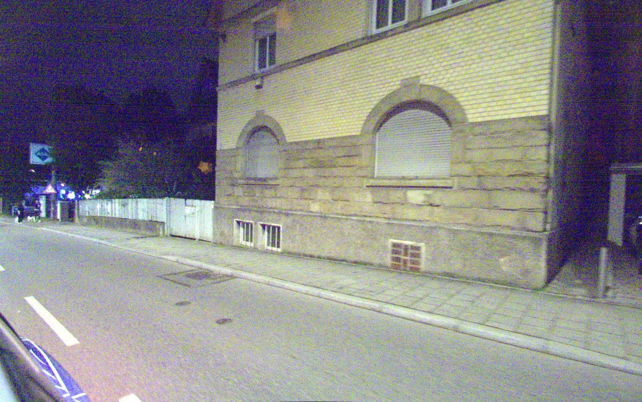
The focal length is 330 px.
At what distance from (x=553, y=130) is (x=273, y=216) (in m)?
6.40

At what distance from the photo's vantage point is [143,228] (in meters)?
14.7

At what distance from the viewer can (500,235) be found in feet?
17.9

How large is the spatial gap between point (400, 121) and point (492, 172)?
213cm

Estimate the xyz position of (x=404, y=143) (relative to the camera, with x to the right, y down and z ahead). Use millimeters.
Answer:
(1820, -1127, 6854)

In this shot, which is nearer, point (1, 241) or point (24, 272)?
point (24, 272)

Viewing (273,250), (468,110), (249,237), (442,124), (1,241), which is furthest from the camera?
(1,241)

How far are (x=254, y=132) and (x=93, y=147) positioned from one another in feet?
93.8

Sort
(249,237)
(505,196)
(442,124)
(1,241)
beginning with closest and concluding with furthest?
1. (505,196)
2. (442,124)
3. (249,237)
4. (1,241)

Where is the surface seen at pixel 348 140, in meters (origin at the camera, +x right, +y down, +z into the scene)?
(0.73, -1.30, 7.53)

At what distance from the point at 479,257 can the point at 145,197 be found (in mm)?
15276

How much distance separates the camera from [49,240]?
45.5 feet

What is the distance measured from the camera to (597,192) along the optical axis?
40.5 feet

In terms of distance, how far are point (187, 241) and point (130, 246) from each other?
178 centimetres

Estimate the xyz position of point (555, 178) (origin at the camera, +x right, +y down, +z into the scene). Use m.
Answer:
(3.80, -0.33, 5.30)

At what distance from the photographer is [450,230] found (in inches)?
235

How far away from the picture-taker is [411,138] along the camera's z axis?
6.79 meters

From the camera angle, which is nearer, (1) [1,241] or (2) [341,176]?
(2) [341,176]

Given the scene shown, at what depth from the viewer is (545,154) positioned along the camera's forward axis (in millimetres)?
5082

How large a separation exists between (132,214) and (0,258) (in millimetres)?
6436

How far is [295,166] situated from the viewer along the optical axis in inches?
341

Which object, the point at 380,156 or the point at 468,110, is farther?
the point at 380,156

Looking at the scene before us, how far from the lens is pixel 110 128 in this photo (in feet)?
94.5
